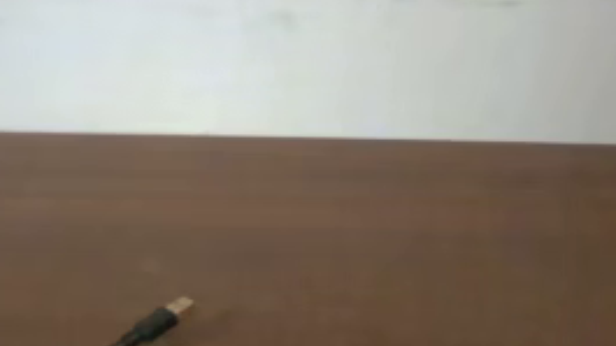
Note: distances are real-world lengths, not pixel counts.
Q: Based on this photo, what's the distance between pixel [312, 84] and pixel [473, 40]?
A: roughly 131 mm
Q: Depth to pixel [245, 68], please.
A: roughly 617 mm
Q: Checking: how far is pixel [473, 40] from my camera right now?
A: roughly 587 mm
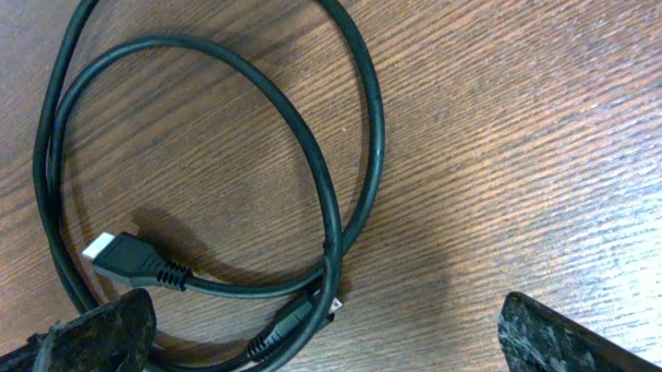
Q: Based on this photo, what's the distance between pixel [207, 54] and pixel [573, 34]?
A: roughly 136 mm
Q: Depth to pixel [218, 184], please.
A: roughly 158 mm
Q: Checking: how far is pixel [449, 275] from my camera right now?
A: roughly 125 mm
